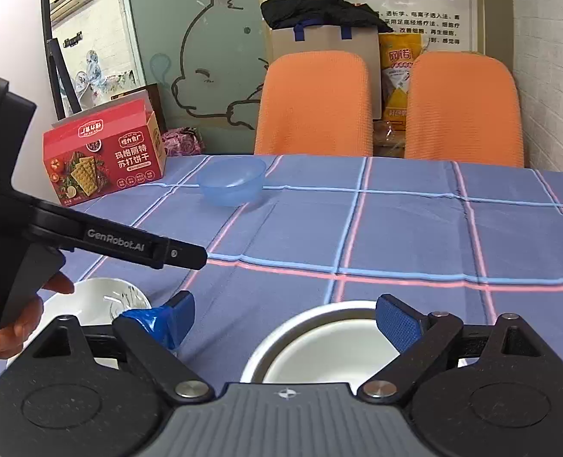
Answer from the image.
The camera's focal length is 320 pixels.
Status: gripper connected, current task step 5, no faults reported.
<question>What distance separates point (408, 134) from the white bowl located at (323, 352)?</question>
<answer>0.820 m</answer>
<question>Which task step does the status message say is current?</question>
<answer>The current task step is 5.</answer>
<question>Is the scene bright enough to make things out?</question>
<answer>Yes, the scene is evenly and brightly lit.</answer>
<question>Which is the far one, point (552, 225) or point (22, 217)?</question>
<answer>point (552, 225)</answer>
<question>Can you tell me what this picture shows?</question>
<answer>A robot gripper is over a table with a blue and pink checked cloth, dishes and a red box, with two orange chairs behind it and a second gripper-like tool held by a hand on the left.</answer>
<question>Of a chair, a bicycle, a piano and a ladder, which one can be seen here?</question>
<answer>Chair</answer>
